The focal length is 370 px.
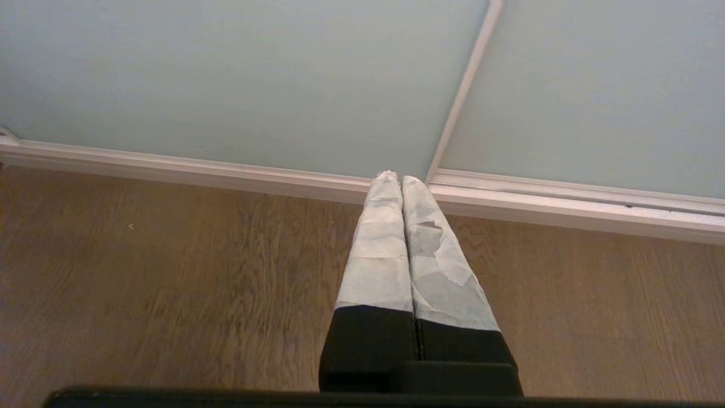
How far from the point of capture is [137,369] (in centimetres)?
62.2

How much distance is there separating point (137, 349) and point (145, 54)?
1.606ft

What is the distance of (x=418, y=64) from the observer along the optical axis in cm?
49.8

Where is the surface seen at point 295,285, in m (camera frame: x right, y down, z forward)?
(-0.131, 0.152, 0.696)

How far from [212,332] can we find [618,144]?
2.431 ft

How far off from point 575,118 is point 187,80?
1.857ft

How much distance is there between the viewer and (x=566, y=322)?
2.258 feet

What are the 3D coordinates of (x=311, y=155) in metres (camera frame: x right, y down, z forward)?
(-0.099, -0.093, 0.684)

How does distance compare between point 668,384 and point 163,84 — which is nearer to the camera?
point 163,84

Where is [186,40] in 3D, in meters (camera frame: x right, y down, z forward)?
(-0.229, -0.213, 0.469)

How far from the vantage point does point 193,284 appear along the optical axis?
68.8 centimetres

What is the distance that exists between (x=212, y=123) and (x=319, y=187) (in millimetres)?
231

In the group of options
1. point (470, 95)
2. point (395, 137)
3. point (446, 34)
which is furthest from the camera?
point (395, 137)

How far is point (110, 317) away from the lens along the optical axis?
0.66m

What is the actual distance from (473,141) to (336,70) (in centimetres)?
26.5

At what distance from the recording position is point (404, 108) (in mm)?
572

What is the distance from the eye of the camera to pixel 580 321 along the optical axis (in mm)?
691

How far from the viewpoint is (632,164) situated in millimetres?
589

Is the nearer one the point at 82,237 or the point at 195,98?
the point at 195,98

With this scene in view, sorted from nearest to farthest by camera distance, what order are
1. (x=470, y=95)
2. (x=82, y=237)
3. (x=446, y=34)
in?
(x=446, y=34) → (x=470, y=95) → (x=82, y=237)

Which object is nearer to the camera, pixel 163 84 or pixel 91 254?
pixel 163 84

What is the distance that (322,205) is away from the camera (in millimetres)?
770

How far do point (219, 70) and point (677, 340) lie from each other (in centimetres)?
92.5
